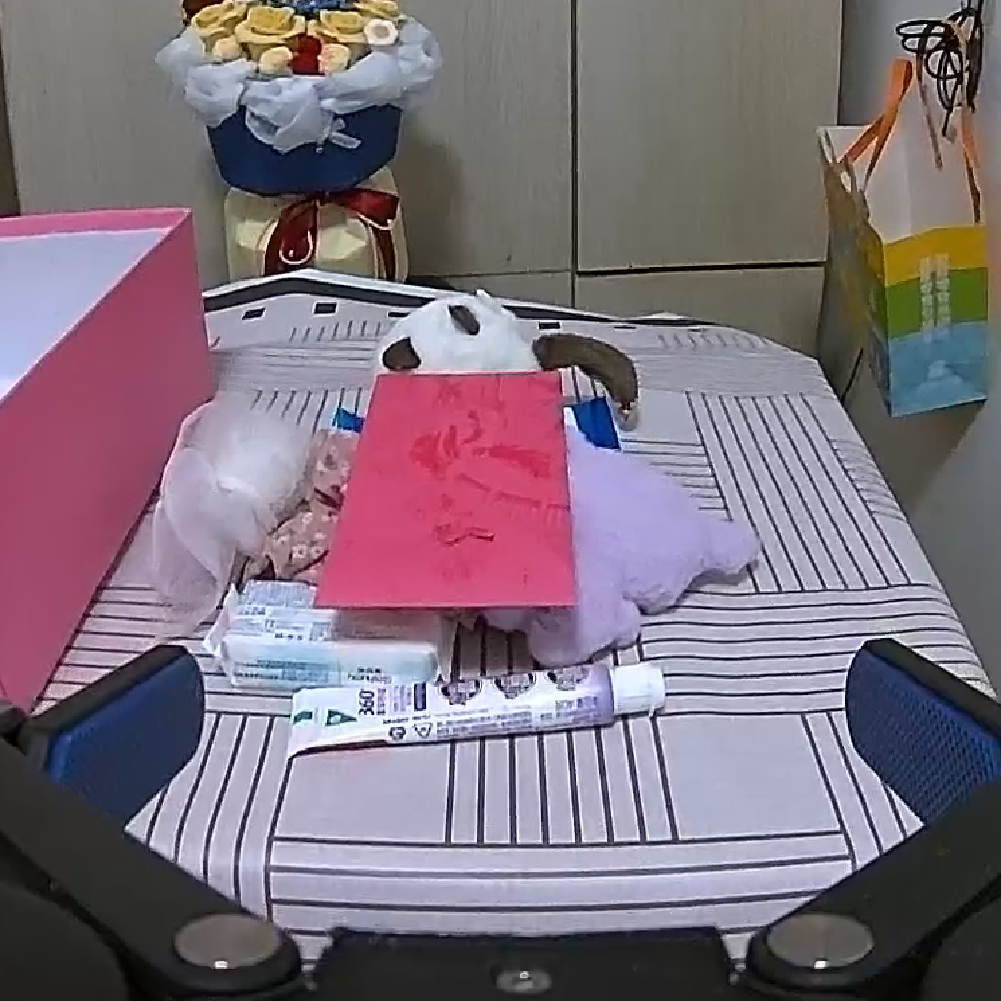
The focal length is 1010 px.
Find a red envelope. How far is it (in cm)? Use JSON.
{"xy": [456, 515], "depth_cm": 37.7}
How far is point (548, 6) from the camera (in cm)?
112.3
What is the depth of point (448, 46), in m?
1.131
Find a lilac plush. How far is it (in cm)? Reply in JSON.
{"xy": [642, 539], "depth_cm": 39.8}
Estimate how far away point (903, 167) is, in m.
0.853
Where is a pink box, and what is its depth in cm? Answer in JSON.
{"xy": [0, 442], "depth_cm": 32.7}
